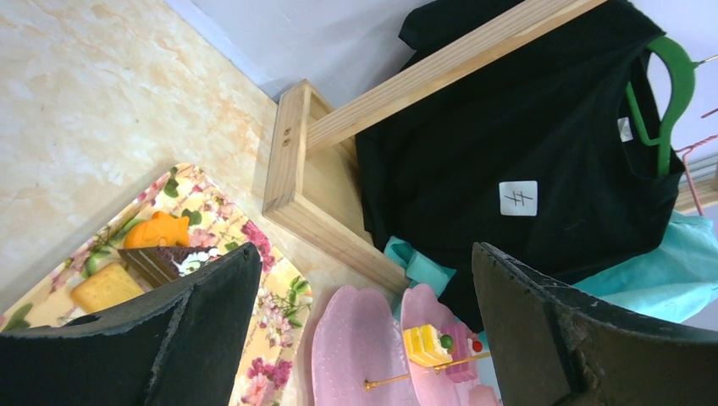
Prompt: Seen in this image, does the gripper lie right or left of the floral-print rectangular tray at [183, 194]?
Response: right

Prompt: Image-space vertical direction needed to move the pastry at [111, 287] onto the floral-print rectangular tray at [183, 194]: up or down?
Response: up

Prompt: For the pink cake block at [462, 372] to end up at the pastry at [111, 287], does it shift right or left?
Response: left

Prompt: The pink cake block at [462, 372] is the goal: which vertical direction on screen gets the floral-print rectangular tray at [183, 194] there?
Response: down

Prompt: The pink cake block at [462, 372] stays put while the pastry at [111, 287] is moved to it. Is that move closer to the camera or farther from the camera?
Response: farther

